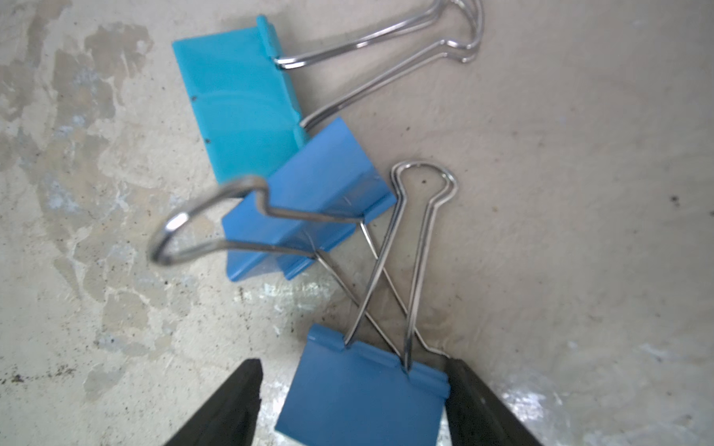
What's the front-to-back distance from the spot at pixel (x=564, y=384) to the spot at pixel (x=155, y=386), relative to the camera? A rough figure will do. Reply in plain English.
Answer:
The gap is 4 centimeters.
I want to know how far the spot at pixel (x=600, y=57) is from the camera. A rough figure will do. Reply in plain English.
Answer:
It's roughly 8 centimeters from the lens.
Can you tell me which is farther away, the spot at pixel (x=461, y=127) or the spot at pixel (x=101, y=40)? Reply in plain English.
Answer:
The spot at pixel (x=101, y=40), I'd say.
Is the spot at pixel (x=659, y=203) more than 20 centimeters from where the picture was taken? (Y/N)
Answer:
N
Estimate how far from the lens the spot at pixel (x=591, y=389) is. A rough figure will do. Reply in plain English.
Answer:
It's 9 centimeters away.
